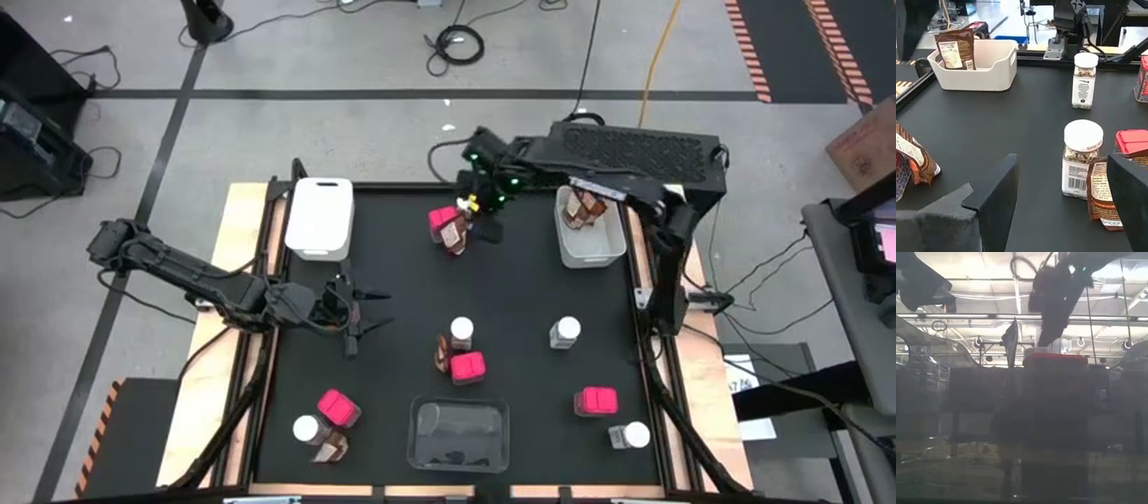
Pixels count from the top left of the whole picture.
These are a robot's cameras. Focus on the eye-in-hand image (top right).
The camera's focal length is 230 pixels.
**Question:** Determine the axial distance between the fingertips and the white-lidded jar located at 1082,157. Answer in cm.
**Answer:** Approx. 13.9 cm.

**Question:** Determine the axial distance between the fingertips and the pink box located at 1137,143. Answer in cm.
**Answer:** Approx. 16.2 cm.

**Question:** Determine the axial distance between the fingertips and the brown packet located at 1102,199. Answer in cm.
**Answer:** Approx. 12.0 cm.

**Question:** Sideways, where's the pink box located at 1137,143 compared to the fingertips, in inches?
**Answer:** 4.3 in right, roughly.

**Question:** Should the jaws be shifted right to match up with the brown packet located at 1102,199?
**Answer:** Yes.

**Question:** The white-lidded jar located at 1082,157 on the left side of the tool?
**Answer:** No.

